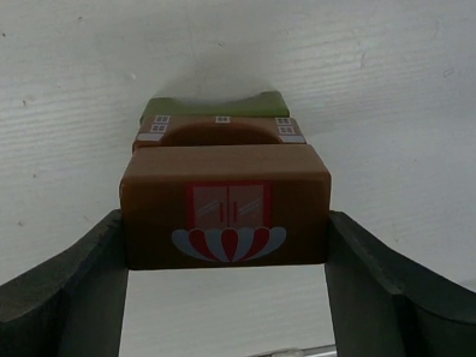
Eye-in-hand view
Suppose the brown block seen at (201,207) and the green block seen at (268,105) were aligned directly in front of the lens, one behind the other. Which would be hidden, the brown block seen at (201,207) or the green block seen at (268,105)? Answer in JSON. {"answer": "the green block"}
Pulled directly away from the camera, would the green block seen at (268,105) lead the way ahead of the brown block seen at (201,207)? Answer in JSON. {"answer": "yes"}
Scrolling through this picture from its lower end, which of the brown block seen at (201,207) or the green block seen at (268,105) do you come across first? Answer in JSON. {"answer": "the brown block"}
